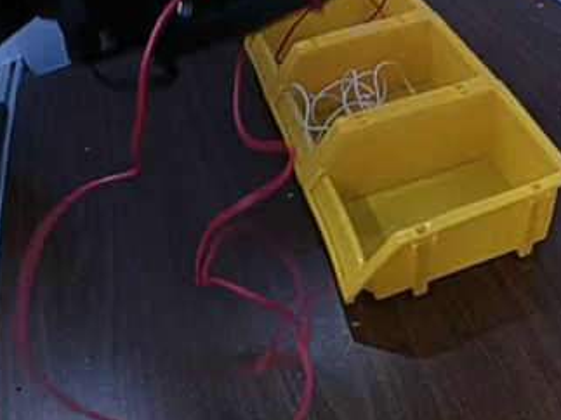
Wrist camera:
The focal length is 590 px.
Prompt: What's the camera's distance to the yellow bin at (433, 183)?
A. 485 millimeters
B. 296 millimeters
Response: A. 485 millimeters

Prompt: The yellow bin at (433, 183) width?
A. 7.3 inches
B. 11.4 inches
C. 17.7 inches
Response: A. 7.3 inches

